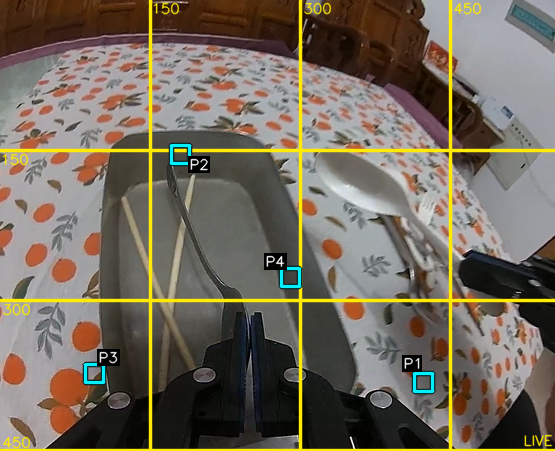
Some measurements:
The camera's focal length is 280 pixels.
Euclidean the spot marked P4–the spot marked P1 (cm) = 16
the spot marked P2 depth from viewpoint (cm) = 21
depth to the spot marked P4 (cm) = 19
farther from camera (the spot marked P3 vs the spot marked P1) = spot marked P1
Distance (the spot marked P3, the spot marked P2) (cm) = 18
